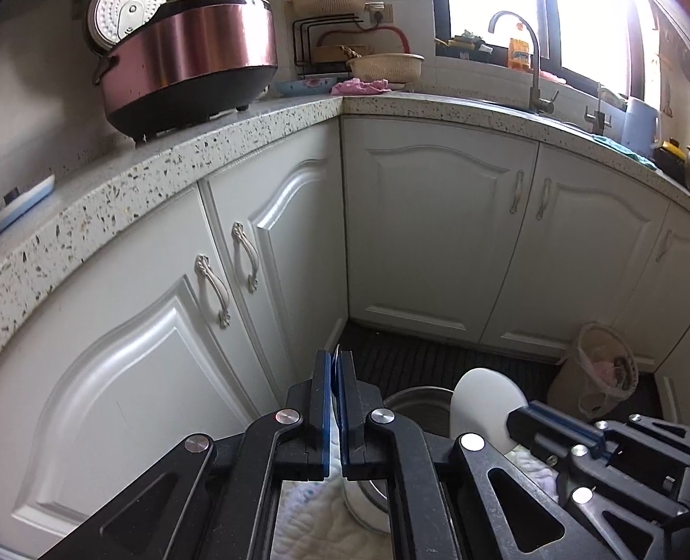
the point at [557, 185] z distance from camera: 0.51 m
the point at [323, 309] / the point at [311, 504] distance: 0.55 m
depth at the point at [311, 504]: 0.20 m
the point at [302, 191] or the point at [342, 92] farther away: The point at [342, 92]
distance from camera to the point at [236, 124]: 0.27 m
